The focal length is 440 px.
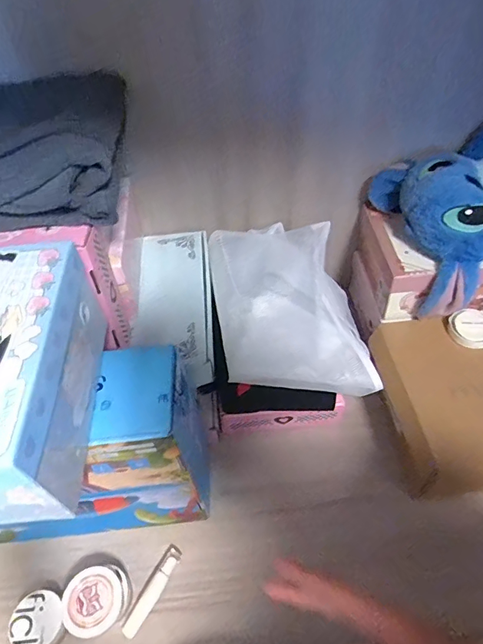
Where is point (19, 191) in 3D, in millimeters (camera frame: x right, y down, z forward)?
(-211, -124, 419)

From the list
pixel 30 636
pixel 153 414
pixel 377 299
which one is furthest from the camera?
pixel 377 299

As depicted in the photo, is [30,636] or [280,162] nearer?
[30,636]

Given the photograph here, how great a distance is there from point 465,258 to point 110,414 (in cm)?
47.1

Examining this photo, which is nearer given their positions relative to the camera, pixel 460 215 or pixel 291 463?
pixel 460 215

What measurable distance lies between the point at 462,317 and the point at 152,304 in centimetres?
44.9

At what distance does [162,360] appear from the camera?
1.444 ft

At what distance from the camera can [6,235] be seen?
45.2cm

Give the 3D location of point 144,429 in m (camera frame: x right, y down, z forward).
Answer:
(-0.089, 0.098, 0.402)

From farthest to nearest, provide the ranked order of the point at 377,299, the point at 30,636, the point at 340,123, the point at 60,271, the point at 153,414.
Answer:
the point at 377,299, the point at 340,123, the point at 30,636, the point at 153,414, the point at 60,271

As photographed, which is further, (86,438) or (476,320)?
(476,320)

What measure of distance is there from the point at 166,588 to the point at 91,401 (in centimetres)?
31.0

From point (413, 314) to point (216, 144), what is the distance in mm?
390

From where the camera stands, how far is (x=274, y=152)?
25.82 inches

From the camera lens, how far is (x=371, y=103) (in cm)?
60.3

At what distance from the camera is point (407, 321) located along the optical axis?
26.04 inches

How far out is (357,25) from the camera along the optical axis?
536mm

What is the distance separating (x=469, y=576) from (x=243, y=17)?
760 mm

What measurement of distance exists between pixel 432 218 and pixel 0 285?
50.8cm

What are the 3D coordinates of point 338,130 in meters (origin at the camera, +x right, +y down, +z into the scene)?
(0.141, -0.278, 0.640)

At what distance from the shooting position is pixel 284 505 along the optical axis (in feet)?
1.997

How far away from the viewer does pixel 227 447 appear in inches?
25.40

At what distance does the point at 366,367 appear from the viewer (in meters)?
0.604
